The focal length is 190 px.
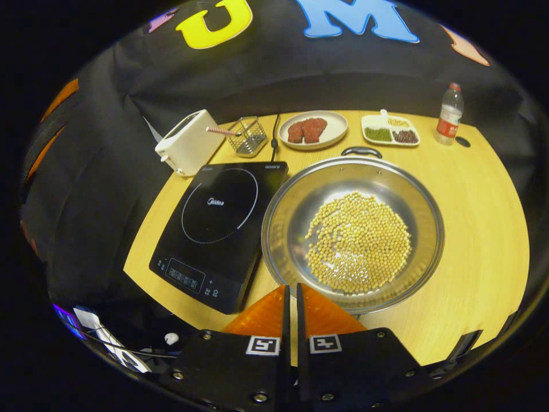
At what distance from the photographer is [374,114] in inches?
19.01

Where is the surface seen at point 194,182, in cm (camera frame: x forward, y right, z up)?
(44.4, -20.9, 6.9)

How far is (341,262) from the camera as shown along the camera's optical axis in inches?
10.19

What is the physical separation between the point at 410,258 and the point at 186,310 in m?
0.437

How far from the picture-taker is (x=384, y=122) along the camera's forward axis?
16.61 inches

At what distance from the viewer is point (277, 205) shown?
0.302 meters

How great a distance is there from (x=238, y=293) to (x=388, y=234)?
0.261 meters

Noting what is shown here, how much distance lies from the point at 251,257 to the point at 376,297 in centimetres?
20.1

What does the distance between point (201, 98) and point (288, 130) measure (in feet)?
1.415

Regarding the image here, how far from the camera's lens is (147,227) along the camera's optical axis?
1.658 feet

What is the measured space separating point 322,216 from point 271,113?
0.564 m

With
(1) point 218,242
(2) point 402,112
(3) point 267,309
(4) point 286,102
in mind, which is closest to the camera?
(3) point 267,309

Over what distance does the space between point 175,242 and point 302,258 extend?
0.269m

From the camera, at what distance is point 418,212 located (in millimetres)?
230

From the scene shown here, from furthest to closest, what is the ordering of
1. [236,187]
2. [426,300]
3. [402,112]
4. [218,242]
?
1. [402,112]
2. [236,187]
3. [218,242]
4. [426,300]

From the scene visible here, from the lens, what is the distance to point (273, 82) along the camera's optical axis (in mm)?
501

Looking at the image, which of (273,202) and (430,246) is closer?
(430,246)

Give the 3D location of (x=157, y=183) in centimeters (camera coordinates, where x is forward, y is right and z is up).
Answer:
(89.8, -67.8, 14.7)

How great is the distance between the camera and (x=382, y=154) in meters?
0.380

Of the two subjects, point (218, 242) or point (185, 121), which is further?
point (185, 121)

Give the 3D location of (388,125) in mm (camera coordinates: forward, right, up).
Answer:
(411, 326, 274)

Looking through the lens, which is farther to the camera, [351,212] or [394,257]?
[351,212]

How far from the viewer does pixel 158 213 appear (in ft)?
1.709
